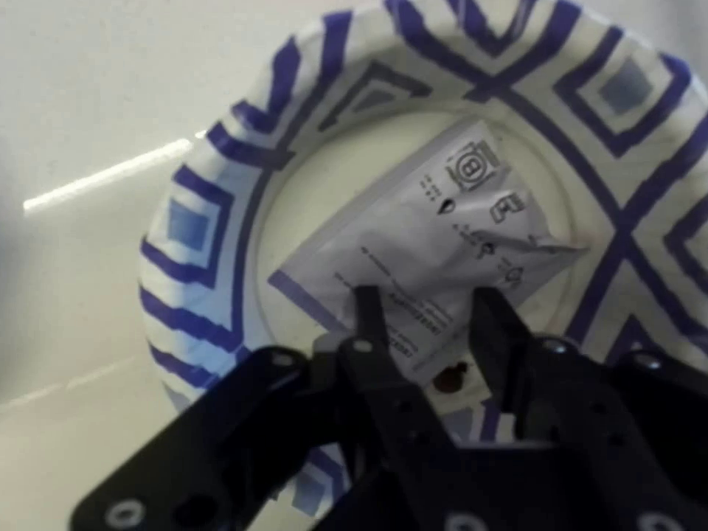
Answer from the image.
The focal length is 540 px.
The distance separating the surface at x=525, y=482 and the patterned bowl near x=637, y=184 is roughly 4 inches.
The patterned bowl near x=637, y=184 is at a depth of 6 inches.
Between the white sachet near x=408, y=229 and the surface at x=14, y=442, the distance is 6 inches.
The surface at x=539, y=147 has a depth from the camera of 6 inches.
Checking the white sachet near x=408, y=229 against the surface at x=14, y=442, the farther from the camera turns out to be the surface at x=14, y=442.
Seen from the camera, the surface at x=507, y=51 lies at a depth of 5 inches.
